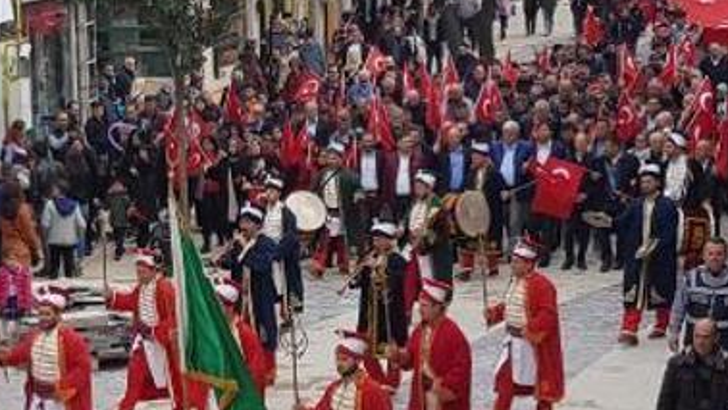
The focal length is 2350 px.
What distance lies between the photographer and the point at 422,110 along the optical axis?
98.7 feet

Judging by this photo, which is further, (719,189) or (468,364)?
(719,189)

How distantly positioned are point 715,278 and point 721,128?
8.38m

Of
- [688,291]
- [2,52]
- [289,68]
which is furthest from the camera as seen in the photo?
[289,68]

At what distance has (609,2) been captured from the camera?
149ft

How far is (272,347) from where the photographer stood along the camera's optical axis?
69.2 feet

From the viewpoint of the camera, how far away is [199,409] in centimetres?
1668

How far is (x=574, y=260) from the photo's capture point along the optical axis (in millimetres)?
25553

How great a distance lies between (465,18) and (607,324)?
75.3 ft

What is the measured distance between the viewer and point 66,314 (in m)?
21.0

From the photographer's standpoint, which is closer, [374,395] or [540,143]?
[374,395]

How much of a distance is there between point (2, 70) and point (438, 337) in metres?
15.5

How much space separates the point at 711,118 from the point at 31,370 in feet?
38.5

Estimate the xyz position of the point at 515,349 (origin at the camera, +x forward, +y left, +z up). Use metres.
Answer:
(18.09, -1.16, -1.11)

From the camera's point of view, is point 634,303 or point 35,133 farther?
point 35,133

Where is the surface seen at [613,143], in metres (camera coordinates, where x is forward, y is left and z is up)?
(25.26, -2.66, 0.66)

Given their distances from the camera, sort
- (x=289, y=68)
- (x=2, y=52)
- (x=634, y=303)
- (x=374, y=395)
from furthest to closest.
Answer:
(x=289, y=68) > (x=2, y=52) > (x=634, y=303) > (x=374, y=395)

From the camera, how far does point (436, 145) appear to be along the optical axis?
26929 millimetres

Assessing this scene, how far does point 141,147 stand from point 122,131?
3.58ft

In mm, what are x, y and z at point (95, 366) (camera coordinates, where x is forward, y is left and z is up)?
(21131, 2429, -1463)

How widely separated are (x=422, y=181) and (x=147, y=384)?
5.52 m

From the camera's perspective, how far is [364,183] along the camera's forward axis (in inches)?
1007

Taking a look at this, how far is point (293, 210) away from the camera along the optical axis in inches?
909
